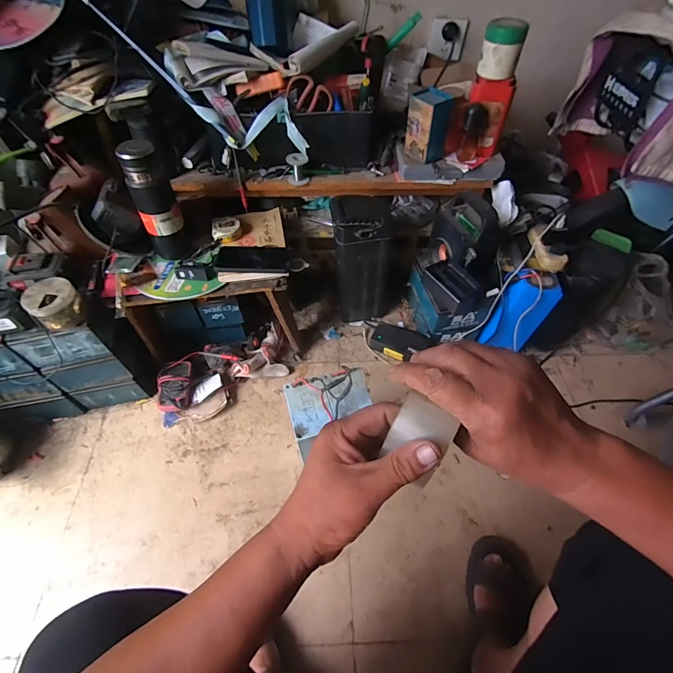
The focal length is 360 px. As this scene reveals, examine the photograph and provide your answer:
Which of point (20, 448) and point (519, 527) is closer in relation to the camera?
point (519, 527)

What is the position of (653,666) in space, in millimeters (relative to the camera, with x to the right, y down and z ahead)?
(283, 294, 324)

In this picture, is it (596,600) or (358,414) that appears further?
(596,600)

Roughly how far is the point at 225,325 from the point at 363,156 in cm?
54.6

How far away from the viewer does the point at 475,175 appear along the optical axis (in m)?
0.844

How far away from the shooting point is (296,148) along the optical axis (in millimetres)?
799

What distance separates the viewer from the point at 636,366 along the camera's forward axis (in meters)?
1.035

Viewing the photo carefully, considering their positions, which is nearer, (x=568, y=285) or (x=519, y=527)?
(x=519, y=527)

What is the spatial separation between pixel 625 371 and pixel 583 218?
1.495ft

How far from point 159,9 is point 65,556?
45.46 inches

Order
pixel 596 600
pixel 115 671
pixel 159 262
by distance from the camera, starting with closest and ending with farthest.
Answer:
pixel 115 671 < pixel 596 600 < pixel 159 262

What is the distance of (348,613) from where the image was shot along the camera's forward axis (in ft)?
2.286

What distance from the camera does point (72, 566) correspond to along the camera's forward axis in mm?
729

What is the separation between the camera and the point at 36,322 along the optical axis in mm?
703

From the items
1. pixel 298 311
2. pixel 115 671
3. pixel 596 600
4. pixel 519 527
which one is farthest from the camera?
pixel 298 311

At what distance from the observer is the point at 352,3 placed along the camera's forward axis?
828 millimetres

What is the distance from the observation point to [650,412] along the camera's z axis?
33.44 inches

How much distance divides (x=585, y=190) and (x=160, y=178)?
4.034 feet

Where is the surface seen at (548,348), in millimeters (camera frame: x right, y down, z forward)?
(605, 34, 1038)

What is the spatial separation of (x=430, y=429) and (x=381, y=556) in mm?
609

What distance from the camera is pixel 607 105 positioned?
0.770 meters

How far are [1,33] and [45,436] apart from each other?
83.7 centimetres

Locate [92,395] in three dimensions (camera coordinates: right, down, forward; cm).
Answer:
(-60.1, 14.6, 89.6)
